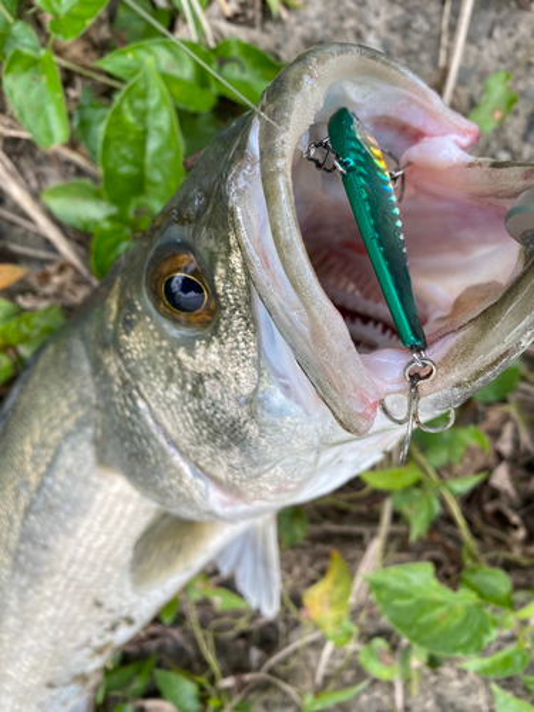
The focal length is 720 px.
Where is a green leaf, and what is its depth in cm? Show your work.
Pixel: (143, 145)
Opposite edges: (138, 208), (147, 61)
Apparent size = √((147 - 138)² + (208 - 61)²) = 147 px
Real size ≈ 5.6 cm
Distance = focal length × real size / apparent size = 720 × 5.6 / 147 = 27.4 cm
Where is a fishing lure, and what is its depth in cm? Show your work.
Pixel: (382, 245)
Opposite edges: (342, 108), (430, 430)
Apparent size = √((430 - 342)² + (430 - 108)²) = 334 px
Real size ≈ 8.3 cm
Distance = focal length × real size / apparent size = 720 × 8.3 / 334 = 17.9 cm
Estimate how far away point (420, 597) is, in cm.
28.0
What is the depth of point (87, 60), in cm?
31.4
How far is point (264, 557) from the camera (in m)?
0.351
